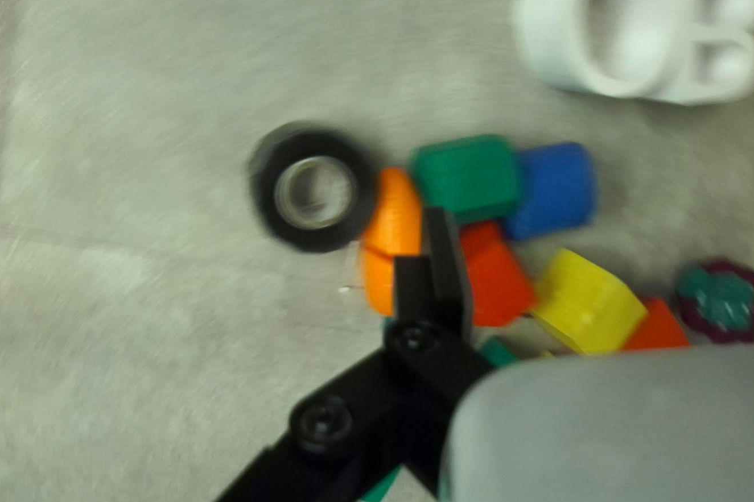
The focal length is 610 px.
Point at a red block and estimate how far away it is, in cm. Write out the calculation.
Location: (498, 276)
Edge pixels: (490, 221), (507, 324)
Size in pixels = sqrt((507 - 490)^2 + (324 - 221)^2) = 104 px
Actual size ≈ 5.2 cm
Depth = focal length * actual size / size in pixels = 610 * 5.2 / 104 = 30.5 cm
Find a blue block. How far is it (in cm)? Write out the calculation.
Location: (557, 191)
Edge pixels: (540, 146), (555, 230)
Size in pixels = sqrt((555 - 540)^2 + (230 - 146)^2) = 85 px
Actual size ≈ 4.2 cm
Depth = focal length * actual size / size in pixels = 610 * 4.2 / 85 = 30.1 cm
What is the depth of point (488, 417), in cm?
7.5
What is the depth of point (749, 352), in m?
0.08
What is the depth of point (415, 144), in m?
0.30
